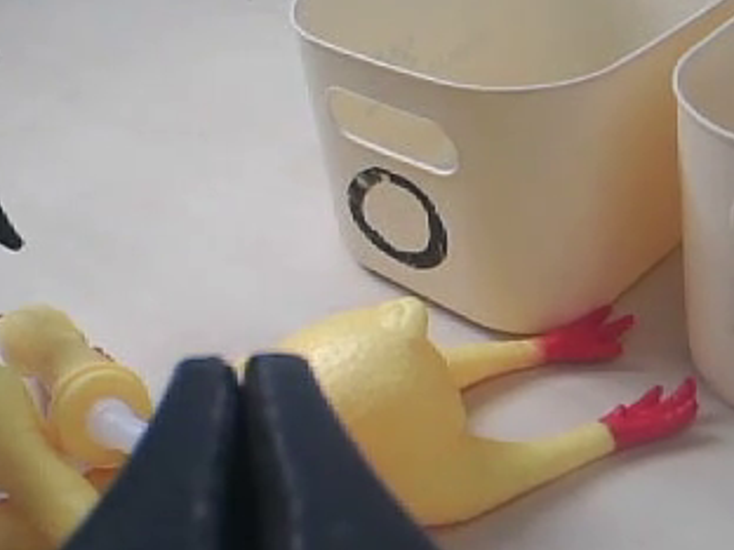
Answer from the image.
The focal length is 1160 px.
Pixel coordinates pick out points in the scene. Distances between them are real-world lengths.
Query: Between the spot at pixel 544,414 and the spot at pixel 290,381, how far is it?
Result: 17 in
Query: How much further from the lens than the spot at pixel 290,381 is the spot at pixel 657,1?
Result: 23 in
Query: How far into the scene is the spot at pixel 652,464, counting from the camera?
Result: 20 in
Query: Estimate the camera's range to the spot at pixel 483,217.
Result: 21 in
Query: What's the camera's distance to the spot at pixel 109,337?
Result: 24 in
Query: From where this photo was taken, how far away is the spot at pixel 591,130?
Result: 20 in
